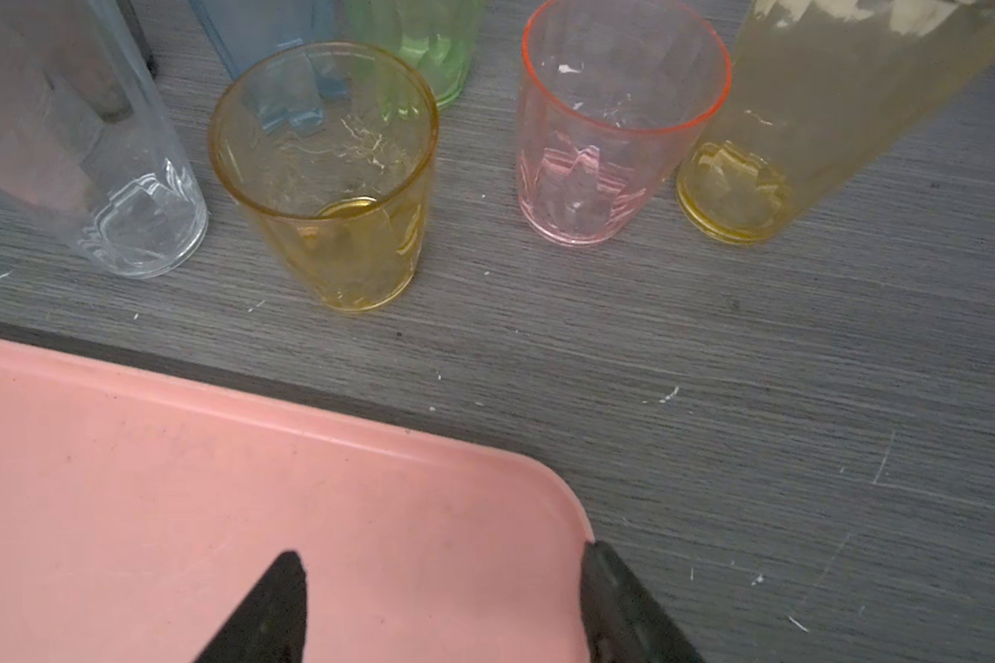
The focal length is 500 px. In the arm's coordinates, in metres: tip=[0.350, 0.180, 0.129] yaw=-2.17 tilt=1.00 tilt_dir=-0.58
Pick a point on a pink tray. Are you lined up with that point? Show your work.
Pink tray: at (29, 513)
Where the gripper would land if lowered straight down: (452, 580)
Gap right in the image ≈ -0.173 m
Gap up in the image ≈ 0.025 m
Image right, in the arm's axes = (cos(yaw), sin(yaw)) = (cos(-2.17), sin(-2.17)) = (-0.564, -0.826)
Image up, in the arm's axes = (-sin(yaw), cos(yaw)) = (0.826, -0.564)
Move = gap right · image right + gap up · image up = -0.173 · (-0.564, -0.826) + 0.025 · (0.826, -0.564) = (0.118, 0.129) m
Goal = tip + move = (0.350, 0.180) + (0.118, 0.129) = (0.468, 0.309) m
Length of the move = √(0.118² + 0.129²) = 0.175 m
Lined up (within 0.02 m)? 0.175 ≥ 0.02, so no
